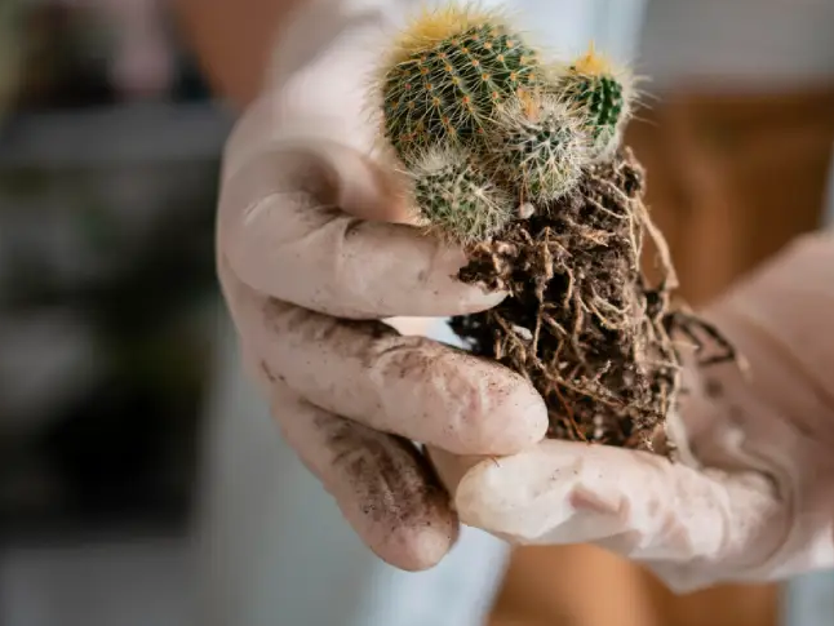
How wide must the gripper open to fit around the tangled root at (591, 311)?
[A] 4 cm
[B] 28 cm
[C] 15 cm
[D] 8 cm
[A]
width of the small cactus at (493, 120)?
[A] 5 cm
[B] 9 cm
[A]
The cactus at (540, 218) — real length?
[A] 10 cm
[B] 3 cm
[C] 5 cm
[A]
Work out whether the cactus at (540, 218) or the white latex glove at (812, 414) is the more distant one.
[A] the white latex glove
[B] the cactus
[A]
